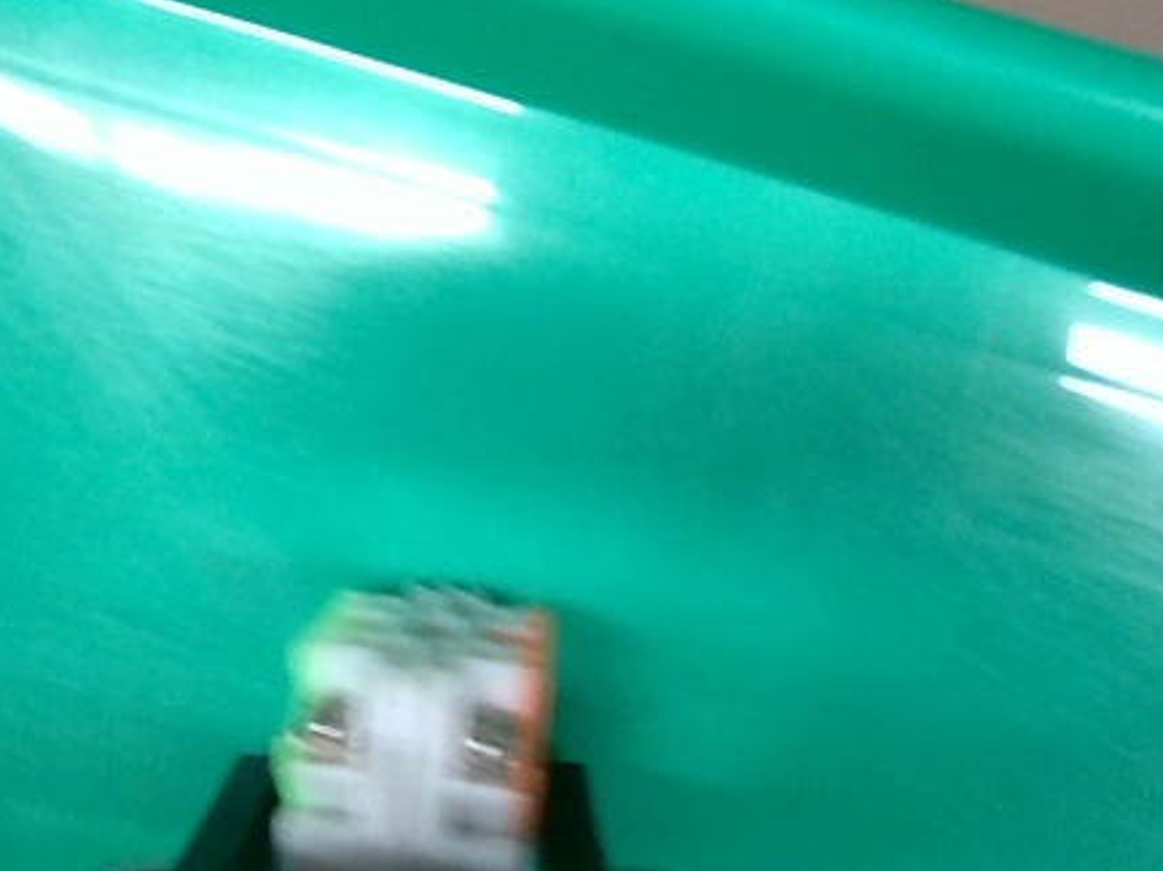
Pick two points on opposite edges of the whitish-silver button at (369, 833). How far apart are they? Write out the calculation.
Real size ≈ 3.3 cm
Edge pixels: (274, 826), (534, 845)
Size in the image = sqrt((534 - 274)^2 + (845 - 826)^2) = 261 px
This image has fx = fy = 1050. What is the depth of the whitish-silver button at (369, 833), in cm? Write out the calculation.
Distance from the camera = focal length * real size / size in the image = 1050 * 3.3 / 261 = 13.3 cm
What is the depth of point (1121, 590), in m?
0.145
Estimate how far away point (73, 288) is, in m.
0.153
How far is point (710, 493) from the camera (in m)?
0.149
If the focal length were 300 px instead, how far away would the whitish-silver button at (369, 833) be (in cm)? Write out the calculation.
Distance from the camera = focal length * real size / size in the image = 300 * 3.3 / 261 = 3.8 cm
